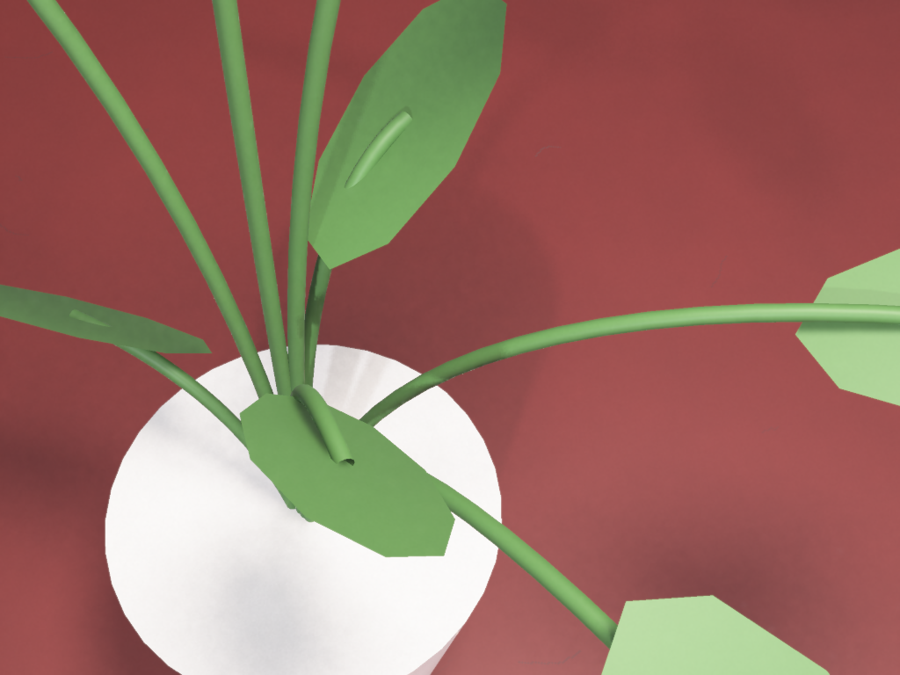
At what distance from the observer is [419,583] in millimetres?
339

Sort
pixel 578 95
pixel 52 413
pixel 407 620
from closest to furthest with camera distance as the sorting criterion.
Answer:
pixel 407 620
pixel 52 413
pixel 578 95

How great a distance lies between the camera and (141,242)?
53.6 cm

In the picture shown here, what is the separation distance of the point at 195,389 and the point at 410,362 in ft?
0.640

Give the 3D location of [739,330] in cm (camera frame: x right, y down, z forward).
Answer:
(12.7, -0.3, 51.7)

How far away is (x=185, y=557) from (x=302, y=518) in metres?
0.035

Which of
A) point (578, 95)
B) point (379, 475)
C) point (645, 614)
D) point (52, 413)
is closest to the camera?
point (645, 614)

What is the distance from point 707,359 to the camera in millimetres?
509

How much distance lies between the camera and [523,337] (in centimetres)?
26.3

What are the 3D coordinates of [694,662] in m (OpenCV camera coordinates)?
(0.039, 0.051, 0.187)

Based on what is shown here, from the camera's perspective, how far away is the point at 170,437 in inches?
14.29

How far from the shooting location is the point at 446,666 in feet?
1.418

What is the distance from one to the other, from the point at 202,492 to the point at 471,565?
8.3 centimetres

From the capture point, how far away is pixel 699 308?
0.248 m

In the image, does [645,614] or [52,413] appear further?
[52,413]

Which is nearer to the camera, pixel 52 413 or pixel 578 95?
pixel 52 413

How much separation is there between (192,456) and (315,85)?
178 millimetres

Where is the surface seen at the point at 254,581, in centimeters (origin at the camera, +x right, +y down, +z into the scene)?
(-5.6, 7.0, 33.8)

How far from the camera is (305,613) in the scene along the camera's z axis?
333 millimetres

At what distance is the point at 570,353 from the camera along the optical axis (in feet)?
1.668

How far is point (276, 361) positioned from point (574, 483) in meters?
0.221

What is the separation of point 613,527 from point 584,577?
0.024 m

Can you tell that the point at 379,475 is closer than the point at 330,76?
Yes
